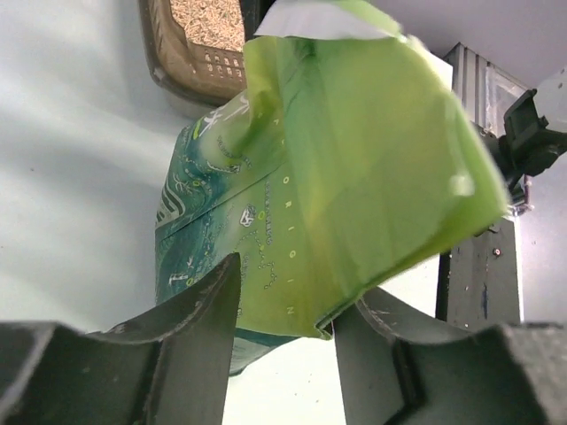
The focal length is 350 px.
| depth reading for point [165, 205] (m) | 0.283 |
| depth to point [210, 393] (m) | 0.097 |
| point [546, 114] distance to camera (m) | 0.408 |
